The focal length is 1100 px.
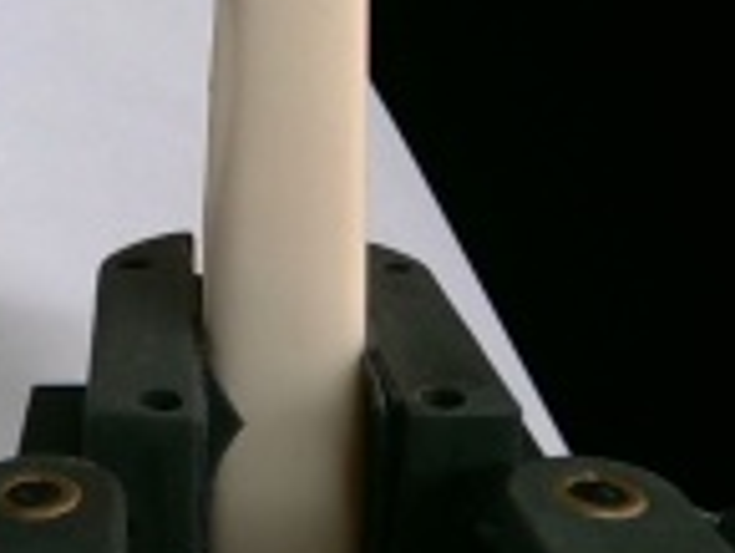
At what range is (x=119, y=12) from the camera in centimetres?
41.5

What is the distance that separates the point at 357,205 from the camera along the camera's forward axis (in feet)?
0.332

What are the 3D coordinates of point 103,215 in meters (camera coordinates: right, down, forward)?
(-0.080, -0.019, 0.327)

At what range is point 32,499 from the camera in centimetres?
7.4

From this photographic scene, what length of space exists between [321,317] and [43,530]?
0.035 metres

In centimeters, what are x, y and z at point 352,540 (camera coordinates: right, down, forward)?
(-0.1, 2.2, 9.2)

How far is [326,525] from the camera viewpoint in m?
0.092

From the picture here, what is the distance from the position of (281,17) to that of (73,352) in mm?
192

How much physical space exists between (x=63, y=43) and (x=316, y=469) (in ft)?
1.007

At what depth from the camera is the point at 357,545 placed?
9.3 centimetres

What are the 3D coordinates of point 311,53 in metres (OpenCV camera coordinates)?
(-0.006, -0.021, 0.104)

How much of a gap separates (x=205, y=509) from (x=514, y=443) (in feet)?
0.081

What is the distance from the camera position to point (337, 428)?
9.3 centimetres

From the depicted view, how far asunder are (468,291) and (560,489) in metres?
0.514

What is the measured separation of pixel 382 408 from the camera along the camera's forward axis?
89mm

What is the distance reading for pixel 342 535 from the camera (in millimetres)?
92

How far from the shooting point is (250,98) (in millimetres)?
102
